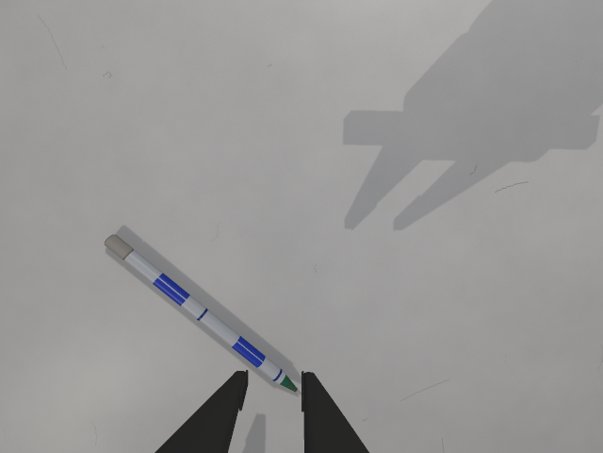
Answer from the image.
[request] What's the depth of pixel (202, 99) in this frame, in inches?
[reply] Roughly 7.2 inches.
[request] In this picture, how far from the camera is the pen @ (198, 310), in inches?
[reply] About 7.7 inches from the camera.
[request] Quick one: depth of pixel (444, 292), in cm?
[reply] Pixel (444, 292) sits about 20.2 centimeters away.
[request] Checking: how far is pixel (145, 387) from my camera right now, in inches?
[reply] I'd say 8.5 inches.
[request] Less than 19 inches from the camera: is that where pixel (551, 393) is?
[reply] Yes
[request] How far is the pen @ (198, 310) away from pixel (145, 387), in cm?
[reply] About 6.9 centimeters.
